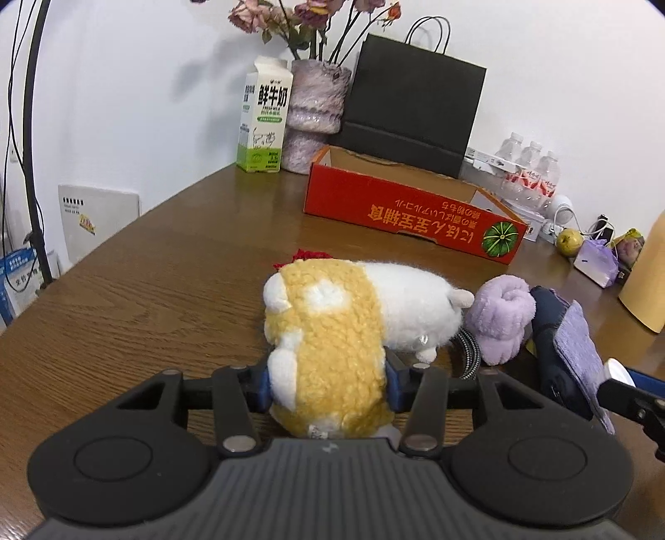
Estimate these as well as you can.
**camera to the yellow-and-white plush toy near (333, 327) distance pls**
Looking through the camera, the yellow-and-white plush toy near (333, 327) is about 12.7 cm away.

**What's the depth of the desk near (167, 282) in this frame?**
The camera's distance to the desk near (167, 282) comes out to 23.0 cm.

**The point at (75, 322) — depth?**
Seen from the camera, the point at (75, 322) lies at a depth of 16.4 cm.

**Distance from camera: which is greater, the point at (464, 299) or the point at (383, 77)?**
Ranking the point at (464, 299) and the point at (383, 77) by depth, the farther comes out as the point at (383, 77).

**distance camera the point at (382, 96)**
The camera is separated from the point at (382, 96) by 52.1 cm.

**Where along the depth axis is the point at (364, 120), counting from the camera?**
In camera coordinates, the point at (364, 120) has a depth of 54.8 cm.

